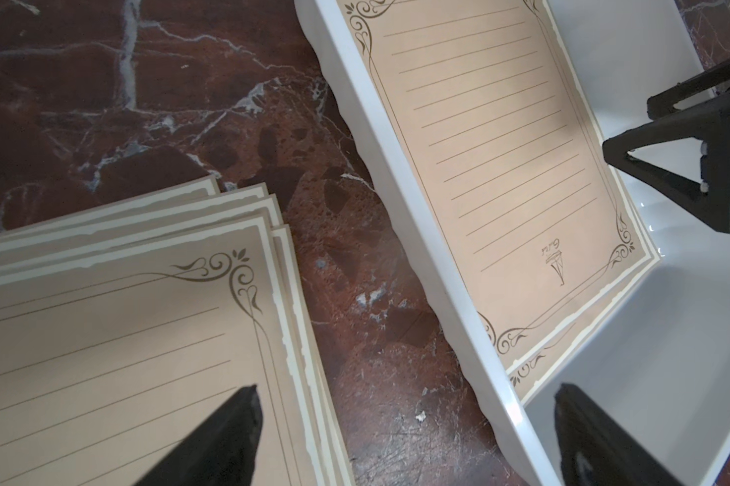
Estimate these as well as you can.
Q: Could you check if the white storage box at (x=675, y=362) is to the left or right of the paper at (x=457, y=40) in this image?
A: right
Q: Which way does the white storage box at (x=675, y=362) have to go in the picture to reach the paper at (x=457, y=40)? Up or down?
A: up
